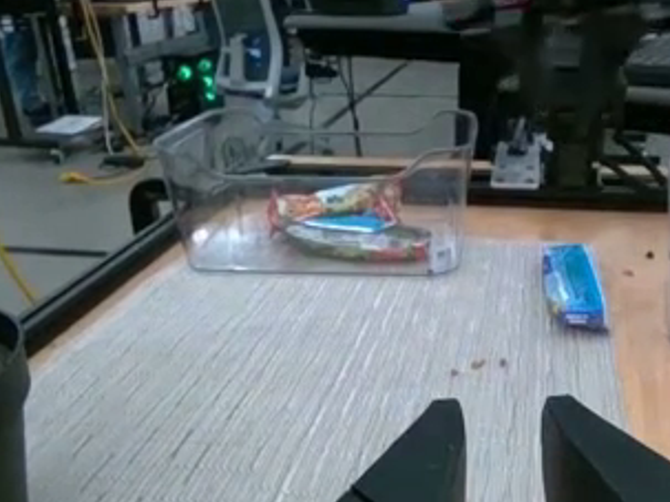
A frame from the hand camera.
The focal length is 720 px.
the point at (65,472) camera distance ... 375 millimetres
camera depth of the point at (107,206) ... 3389 millimetres
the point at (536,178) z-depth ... 750 millimetres
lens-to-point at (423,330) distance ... 493 millimetres
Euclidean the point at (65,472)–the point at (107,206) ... 3152 millimetres
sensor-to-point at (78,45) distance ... 4148 millimetres
